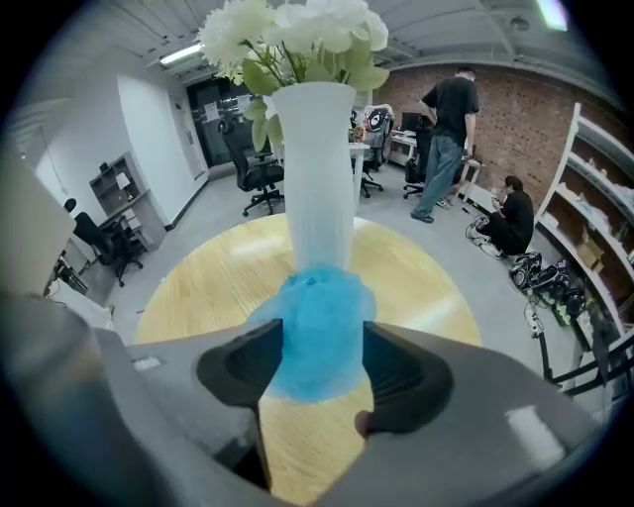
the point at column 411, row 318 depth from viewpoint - 18 centimeters
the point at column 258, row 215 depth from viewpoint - 176 centimeters
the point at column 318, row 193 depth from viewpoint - 14 centimeters
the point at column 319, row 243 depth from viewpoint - 18 centimeters
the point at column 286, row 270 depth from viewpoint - 26 centimeters
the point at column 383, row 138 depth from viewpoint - 158 centimeters
